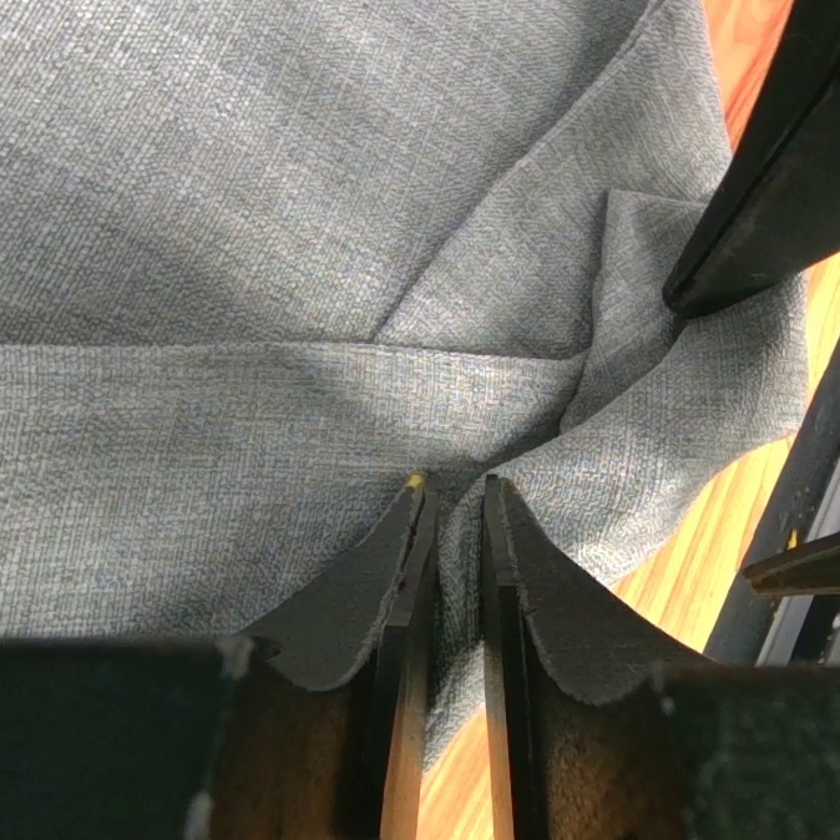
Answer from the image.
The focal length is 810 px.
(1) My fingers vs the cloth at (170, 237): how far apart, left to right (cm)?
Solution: Roughly 5.0 centimetres left.
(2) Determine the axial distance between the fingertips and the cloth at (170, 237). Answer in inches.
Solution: About 1.2 inches, forward only.
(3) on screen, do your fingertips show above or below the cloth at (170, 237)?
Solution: In the frame, the fingertips are below the cloth at (170, 237).
